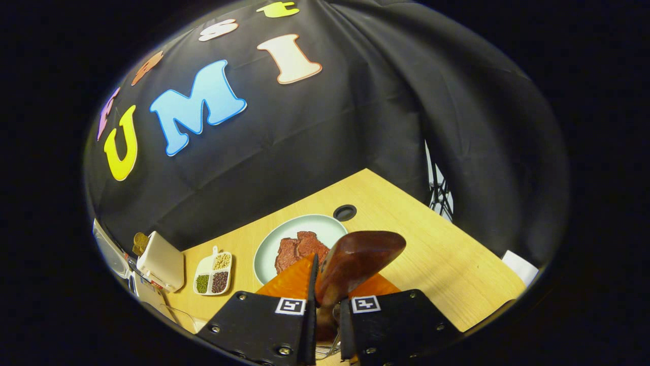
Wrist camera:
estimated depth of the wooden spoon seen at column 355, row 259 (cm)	5.7
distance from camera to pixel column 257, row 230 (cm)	41.0
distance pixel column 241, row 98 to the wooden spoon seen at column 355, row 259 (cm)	58.6
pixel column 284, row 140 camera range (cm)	50.9
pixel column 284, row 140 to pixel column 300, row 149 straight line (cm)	6.5
